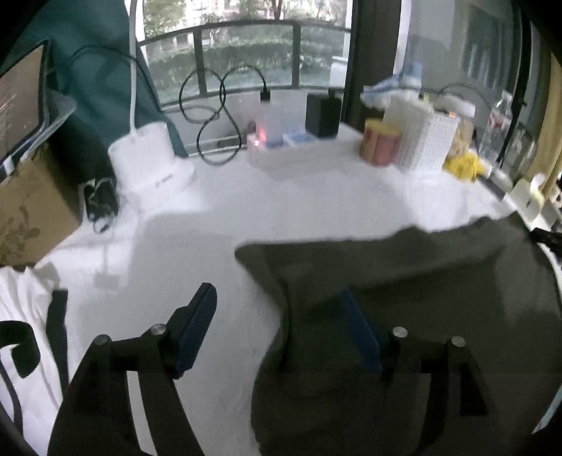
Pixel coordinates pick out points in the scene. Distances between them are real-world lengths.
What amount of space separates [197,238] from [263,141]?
0.536ft

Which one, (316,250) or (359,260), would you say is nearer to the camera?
(359,260)

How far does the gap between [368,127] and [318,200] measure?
0.486 feet

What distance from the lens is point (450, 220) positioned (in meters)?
0.222

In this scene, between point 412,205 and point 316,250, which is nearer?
point 316,250

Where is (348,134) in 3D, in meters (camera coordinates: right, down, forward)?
(0.113, -0.160, 0.314)

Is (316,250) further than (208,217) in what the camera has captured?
No

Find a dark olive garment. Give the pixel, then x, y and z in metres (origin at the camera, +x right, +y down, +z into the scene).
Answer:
[404,281], at (0.091, 0.035, 0.135)

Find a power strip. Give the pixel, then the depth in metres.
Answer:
(278, 140), 0.279 metres

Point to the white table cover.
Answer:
(281, 196)

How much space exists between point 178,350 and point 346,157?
0.323 m

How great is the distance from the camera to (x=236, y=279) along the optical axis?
17.3 centimetres

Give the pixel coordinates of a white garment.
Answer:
(24, 336)

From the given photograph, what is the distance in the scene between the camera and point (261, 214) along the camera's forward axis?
22.3 cm

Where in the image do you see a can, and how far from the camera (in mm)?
(379, 145), 272 mm

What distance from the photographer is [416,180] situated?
0.280m

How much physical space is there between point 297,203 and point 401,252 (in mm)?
121

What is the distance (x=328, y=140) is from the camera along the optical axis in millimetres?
293

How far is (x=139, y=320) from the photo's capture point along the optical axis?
0.139 metres

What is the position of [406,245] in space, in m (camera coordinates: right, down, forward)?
(0.110, 0.011, 0.163)

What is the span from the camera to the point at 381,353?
6.3 cm

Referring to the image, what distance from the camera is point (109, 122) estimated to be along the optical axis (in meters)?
0.191

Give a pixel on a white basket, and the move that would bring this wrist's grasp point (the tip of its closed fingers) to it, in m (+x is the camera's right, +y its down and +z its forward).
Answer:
[428,140], offset (0.214, -0.167, 0.105)
